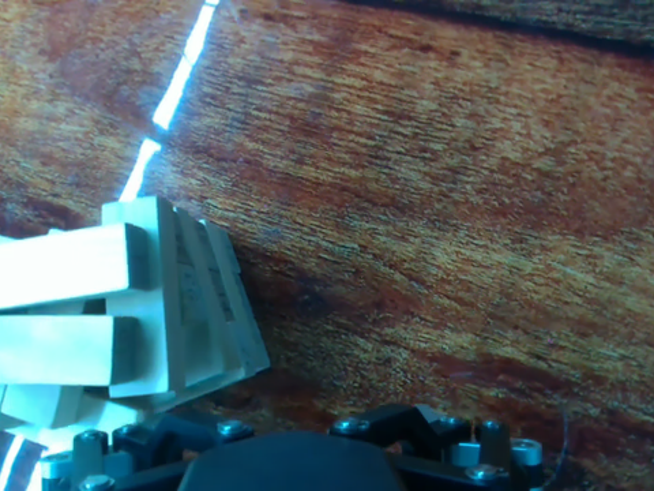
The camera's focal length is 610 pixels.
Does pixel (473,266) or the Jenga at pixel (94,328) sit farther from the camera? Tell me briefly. Pixel (473,266) is further away.
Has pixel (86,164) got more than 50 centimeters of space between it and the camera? No.
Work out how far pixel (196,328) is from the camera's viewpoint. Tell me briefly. It's about 25.0 centimeters away.
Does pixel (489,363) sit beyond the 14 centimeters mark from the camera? Yes.
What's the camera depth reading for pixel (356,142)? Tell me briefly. I'd estimate 31.4 centimeters.
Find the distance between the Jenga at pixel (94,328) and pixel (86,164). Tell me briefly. Estimated: 16.1 centimeters.
